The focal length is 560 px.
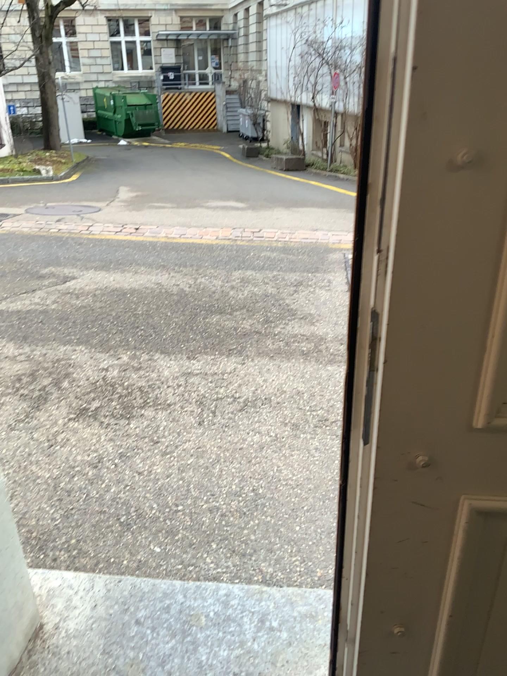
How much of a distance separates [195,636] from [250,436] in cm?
120

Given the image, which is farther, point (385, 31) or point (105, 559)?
point (105, 559)

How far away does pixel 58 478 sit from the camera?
2.43 meters

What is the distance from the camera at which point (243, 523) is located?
86.7 inches

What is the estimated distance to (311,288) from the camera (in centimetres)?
470

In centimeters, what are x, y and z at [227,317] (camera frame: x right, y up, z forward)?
(-19, 10, 413)

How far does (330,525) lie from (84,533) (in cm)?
93

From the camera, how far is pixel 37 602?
1718 mm

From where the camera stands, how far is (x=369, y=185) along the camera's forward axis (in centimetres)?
70

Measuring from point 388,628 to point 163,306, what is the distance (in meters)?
3.53

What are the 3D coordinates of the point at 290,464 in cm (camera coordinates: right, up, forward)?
(17, -61, 254)

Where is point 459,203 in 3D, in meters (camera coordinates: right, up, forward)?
(0.24, 0.15, 0.64)

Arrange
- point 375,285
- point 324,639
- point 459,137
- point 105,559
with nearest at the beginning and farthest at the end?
point 459,137
point 375,285
point 324,639
point 105,559

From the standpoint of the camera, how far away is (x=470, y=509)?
81cm

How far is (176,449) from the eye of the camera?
2.63 metres

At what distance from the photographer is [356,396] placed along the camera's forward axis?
83 centimetres

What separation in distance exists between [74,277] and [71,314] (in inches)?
33.5

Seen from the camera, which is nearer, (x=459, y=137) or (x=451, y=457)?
(x=459, y=137)

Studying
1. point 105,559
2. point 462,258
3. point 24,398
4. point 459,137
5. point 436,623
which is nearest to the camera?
point 459,137

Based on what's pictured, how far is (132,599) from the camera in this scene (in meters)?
1.73

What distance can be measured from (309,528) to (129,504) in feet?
2.40

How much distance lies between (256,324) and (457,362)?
3.29 metres
